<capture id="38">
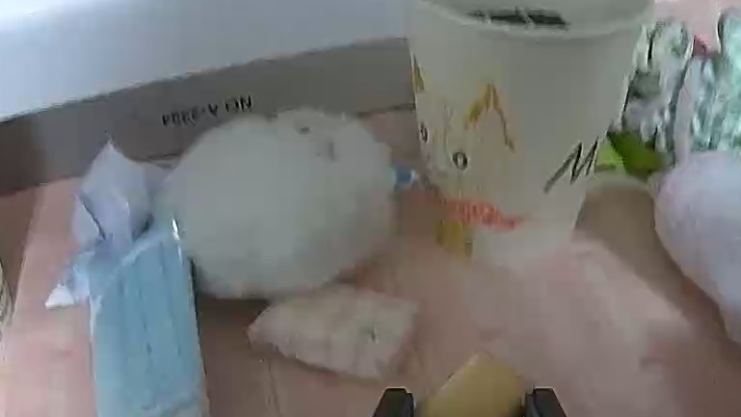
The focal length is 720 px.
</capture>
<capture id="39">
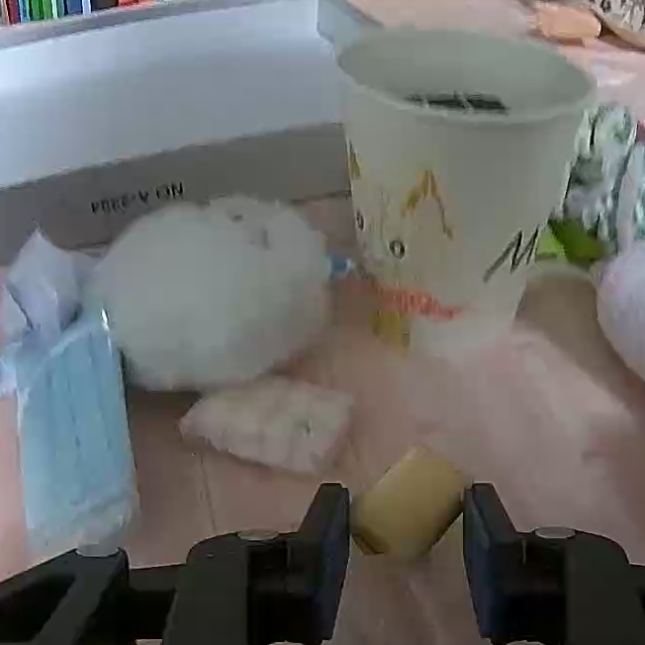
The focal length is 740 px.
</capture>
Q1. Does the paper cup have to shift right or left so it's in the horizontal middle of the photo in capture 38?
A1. left

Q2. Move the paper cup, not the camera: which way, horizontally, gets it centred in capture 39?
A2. left

